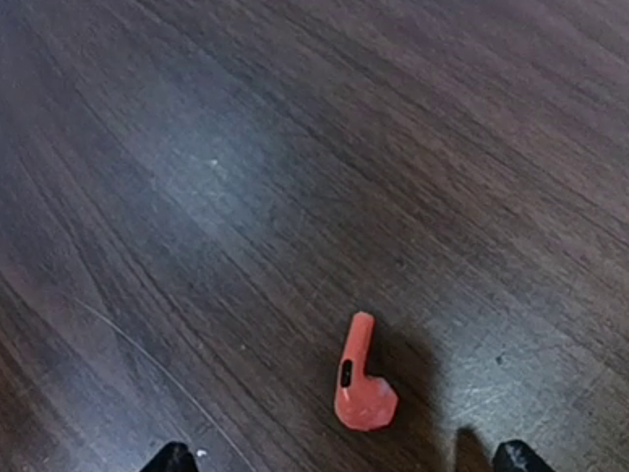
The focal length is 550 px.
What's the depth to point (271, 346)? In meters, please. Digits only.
0.162
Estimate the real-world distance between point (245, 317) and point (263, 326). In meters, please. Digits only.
0.006
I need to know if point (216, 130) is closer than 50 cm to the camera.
yes
